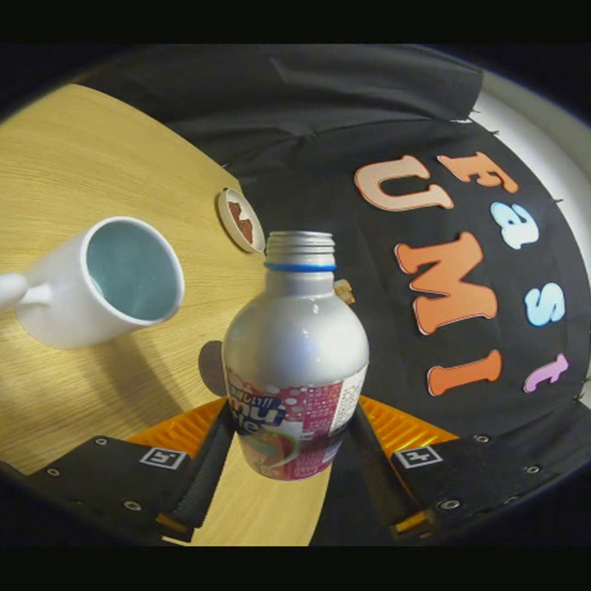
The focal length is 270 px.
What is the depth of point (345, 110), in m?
0.700
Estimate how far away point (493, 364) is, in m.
0.639
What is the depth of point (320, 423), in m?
0.107
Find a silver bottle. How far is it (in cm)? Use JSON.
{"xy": [294, 343], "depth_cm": 9.7}
